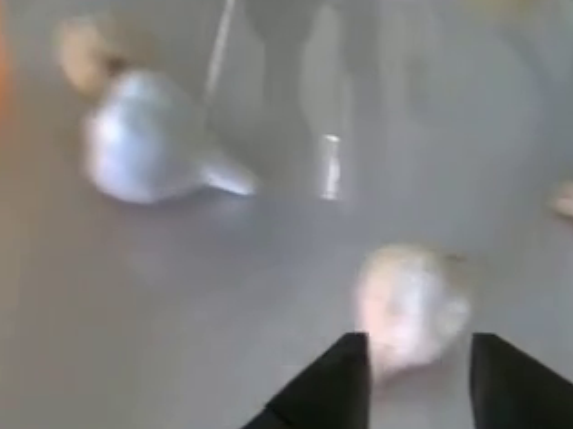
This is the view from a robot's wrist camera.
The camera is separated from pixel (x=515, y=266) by 0.25 meters.
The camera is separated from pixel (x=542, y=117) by 0.33 meters.
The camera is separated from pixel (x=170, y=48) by 0.35 meters.
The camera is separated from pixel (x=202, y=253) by 0.26 meters.
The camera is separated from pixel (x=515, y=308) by 0.24 meters.
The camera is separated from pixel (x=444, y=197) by 0.28 meters.
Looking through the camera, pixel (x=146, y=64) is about 0.30 meters away.
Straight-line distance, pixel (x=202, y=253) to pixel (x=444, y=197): 0.12 meters.
